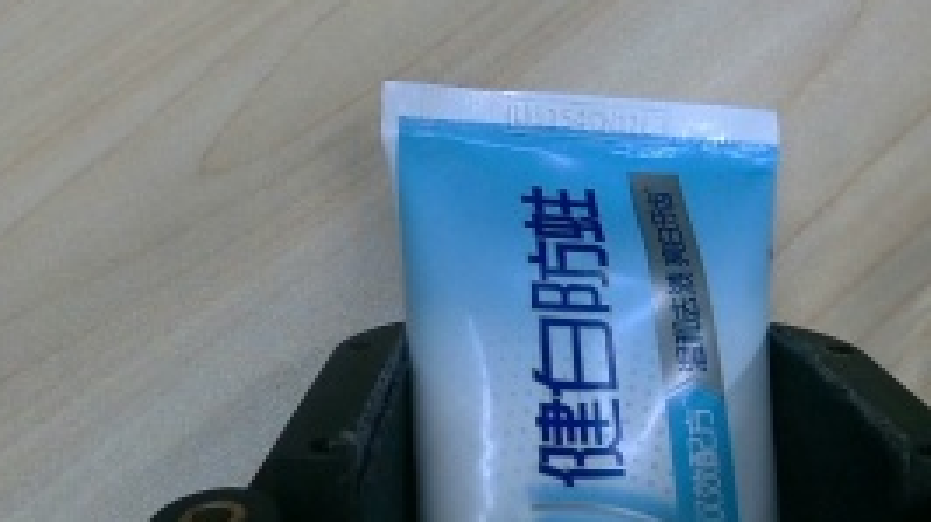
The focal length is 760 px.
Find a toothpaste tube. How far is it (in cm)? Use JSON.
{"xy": [589, 201], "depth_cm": 8.8}
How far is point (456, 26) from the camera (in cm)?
12.7
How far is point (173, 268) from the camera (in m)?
0.117
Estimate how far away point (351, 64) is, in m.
0.125
